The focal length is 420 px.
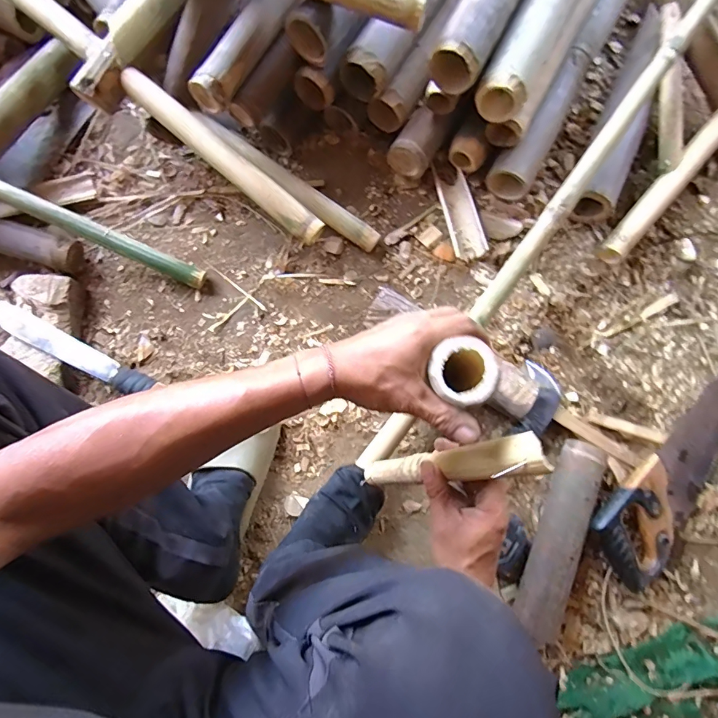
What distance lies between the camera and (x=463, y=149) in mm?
675

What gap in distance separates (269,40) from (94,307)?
48.6cm

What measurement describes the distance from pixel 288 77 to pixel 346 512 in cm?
63.6

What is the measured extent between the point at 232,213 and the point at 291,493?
0.473 meters

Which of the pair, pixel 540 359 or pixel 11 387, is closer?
pixel 11 387

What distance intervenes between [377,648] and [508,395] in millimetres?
459

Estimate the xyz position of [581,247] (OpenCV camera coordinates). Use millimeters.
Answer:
(376, -189, 712)

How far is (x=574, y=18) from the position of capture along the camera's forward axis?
0.662m

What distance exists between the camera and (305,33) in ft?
1.977

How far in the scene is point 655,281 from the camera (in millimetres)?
703

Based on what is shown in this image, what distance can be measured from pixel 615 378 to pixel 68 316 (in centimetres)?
86.1

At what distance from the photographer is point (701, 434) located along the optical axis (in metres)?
0.614

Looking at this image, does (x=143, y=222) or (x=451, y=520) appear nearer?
(x=451, y=520)

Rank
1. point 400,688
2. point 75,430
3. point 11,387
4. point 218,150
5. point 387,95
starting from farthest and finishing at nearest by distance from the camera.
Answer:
point 387,95 → point 218,150 → point 11,387 → point 75,430 → point 400,688

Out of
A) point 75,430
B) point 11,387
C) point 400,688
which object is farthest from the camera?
point 11,387

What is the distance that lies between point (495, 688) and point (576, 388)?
567 mm

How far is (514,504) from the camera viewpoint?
625 millimetres

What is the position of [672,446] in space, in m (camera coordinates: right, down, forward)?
(0.452, 0.127, 0.608)

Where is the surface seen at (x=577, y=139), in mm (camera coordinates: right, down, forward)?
(384, -386, 740)

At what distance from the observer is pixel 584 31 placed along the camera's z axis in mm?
699

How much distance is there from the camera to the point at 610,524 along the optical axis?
55.8 centimetres

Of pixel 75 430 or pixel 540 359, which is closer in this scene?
pixel 75 430

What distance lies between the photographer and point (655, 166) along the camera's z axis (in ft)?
2.357
